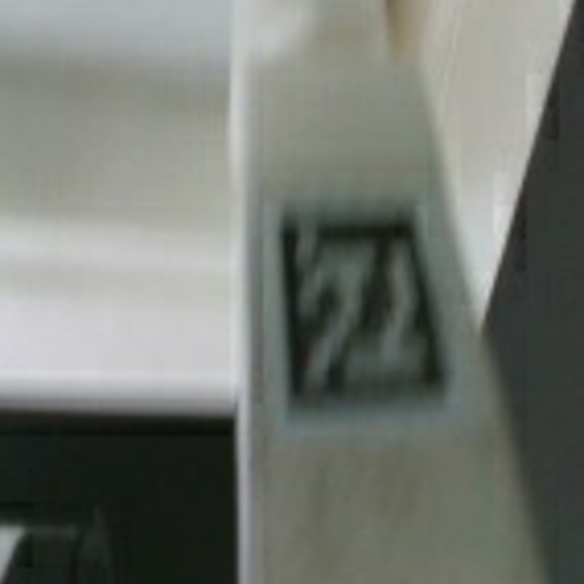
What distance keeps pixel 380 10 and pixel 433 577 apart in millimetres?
74

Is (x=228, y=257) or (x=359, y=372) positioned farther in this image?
(x=228, y=257)

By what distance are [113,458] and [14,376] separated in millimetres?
68

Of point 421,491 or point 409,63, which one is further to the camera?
point 409,63

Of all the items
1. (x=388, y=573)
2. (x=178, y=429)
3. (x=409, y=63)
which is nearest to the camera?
(x=388, y=573)

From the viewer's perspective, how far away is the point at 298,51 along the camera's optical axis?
11.3 centimetres

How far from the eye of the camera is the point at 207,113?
0.153 meters

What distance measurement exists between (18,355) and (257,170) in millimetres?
80

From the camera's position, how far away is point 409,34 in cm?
12.8

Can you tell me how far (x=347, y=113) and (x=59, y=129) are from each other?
7.3 cm

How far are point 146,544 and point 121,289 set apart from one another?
0.376 feet

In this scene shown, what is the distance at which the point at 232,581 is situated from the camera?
0.261 metres

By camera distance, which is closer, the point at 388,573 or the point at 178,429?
the point at 388,573

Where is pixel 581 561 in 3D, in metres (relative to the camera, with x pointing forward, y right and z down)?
(0.270, 0.122, 0.064)

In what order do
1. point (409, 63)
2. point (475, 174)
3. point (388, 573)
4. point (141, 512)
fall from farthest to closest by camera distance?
1. point (141, 512)
2. point (475, 174)
3. point (409, 63)
4. point (388, 573)

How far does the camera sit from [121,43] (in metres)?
0.148

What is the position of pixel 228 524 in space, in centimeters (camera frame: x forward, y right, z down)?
(24.3, -2.3, 4.8)

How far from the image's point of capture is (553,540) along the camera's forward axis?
26.1 cm

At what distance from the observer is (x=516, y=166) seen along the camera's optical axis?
0.444ft

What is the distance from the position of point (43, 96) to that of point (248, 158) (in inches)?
2.74

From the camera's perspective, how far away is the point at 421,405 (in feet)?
0.263

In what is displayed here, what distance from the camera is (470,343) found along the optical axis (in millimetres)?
84

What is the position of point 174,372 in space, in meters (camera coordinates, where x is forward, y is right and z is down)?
(0.157, -0.028, 0.011)
